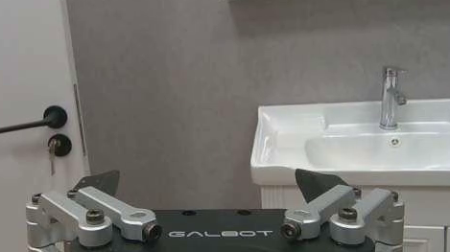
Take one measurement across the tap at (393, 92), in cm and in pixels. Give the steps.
True span ≈ 19.8 cm
Edge pixels: (392, 130), (395, 67)
Span in the image = √((395 − 392)² + (130 − 67)²) = 63 px
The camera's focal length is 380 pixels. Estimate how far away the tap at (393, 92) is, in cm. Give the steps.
Depth = focal length × true span ÷ span in the image = 380 × 19.8 ÷ 63 = 119.4 cm
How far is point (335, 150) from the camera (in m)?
1.144
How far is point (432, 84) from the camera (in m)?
1.179
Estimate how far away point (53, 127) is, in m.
0.835
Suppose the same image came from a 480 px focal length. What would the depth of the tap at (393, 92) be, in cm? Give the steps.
Depth = focal length × true span ÷ span in the image = 480 × 19.8 ÷ 63 = 150.9 cm
